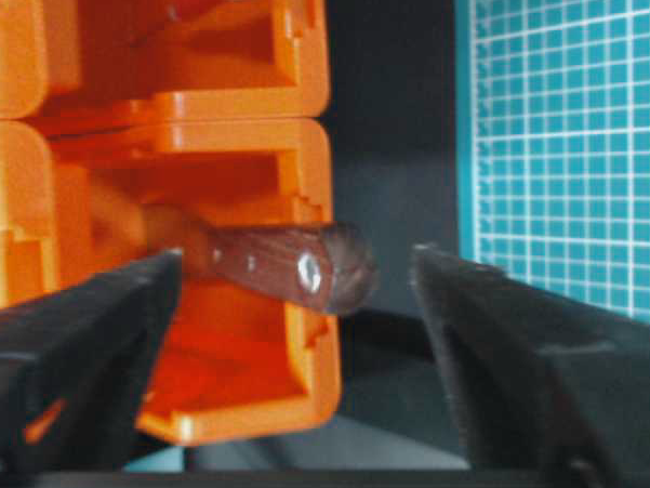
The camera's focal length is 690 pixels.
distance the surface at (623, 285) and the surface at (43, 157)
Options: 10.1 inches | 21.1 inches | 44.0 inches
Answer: 10.1 inches
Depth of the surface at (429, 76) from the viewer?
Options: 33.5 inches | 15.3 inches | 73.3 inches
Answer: 15.3 inches
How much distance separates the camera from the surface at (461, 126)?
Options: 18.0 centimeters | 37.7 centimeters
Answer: 37.7 centimeters
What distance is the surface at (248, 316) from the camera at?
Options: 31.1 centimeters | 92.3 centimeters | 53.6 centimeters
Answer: 31.1 centimeters
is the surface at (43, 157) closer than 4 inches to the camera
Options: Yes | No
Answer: No
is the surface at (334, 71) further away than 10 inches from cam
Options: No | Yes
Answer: Yes
